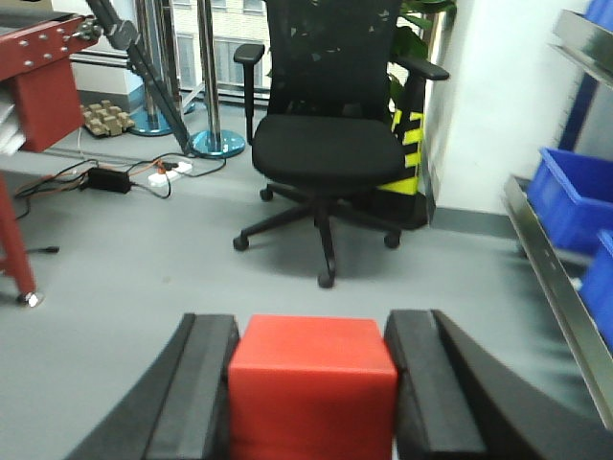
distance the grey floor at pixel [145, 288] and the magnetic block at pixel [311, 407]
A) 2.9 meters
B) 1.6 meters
B
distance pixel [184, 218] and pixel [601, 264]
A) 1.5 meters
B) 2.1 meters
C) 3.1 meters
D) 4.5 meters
A
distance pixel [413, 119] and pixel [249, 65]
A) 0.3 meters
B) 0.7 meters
B
